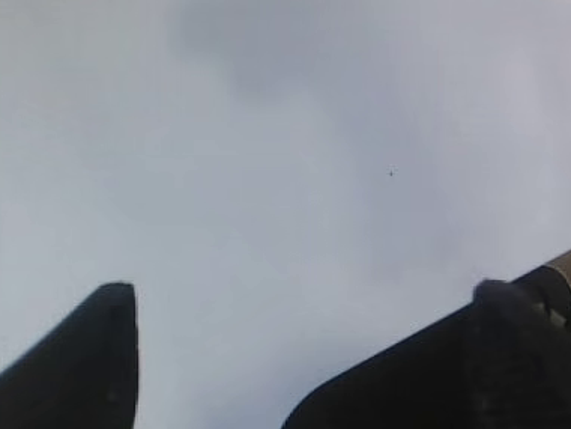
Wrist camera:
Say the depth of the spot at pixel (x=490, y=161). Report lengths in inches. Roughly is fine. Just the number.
14
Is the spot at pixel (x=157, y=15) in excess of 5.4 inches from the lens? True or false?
true
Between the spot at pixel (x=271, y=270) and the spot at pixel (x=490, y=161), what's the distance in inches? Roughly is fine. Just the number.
5
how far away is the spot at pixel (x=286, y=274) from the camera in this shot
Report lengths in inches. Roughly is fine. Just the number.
13
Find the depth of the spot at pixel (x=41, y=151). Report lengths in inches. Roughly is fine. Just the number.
12
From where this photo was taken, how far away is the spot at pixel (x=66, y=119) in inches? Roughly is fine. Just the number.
12
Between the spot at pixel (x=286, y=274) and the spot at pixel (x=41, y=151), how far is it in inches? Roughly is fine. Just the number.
5
